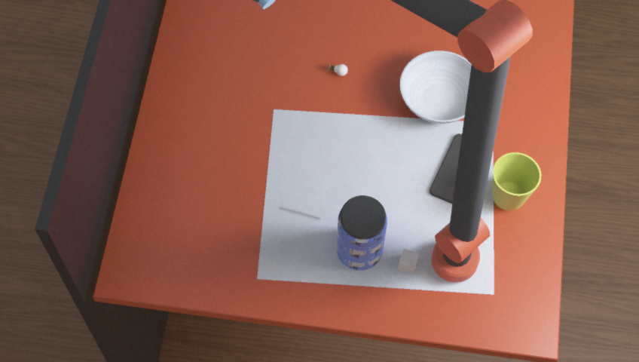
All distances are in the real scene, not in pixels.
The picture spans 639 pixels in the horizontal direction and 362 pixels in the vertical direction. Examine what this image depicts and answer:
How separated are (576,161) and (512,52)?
1761 millimetres

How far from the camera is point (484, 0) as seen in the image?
2.304 m

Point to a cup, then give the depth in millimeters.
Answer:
[515, 180], 2101 millimeters

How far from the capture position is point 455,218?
72.57 inches

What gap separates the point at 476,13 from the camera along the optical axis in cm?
142.9

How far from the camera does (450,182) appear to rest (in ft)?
6.897

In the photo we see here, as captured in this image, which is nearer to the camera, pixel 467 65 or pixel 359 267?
pixel 359 267

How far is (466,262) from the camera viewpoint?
199.2 centimetres

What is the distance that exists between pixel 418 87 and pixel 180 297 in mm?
632

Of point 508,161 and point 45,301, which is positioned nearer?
point 508,161

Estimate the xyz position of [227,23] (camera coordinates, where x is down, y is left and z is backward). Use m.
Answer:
(-0.324, 0.190, -2.272)

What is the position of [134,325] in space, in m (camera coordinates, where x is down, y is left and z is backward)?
(0.325, 0.417, -2.482)

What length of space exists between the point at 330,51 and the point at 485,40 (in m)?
0.875

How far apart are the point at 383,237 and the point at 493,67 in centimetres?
59.2

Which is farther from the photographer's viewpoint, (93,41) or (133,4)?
(133,4)

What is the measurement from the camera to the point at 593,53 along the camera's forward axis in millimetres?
3278

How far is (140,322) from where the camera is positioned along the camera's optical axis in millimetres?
2546

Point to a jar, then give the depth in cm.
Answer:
(361, 232), 189.6 cm

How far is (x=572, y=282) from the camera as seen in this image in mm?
2951
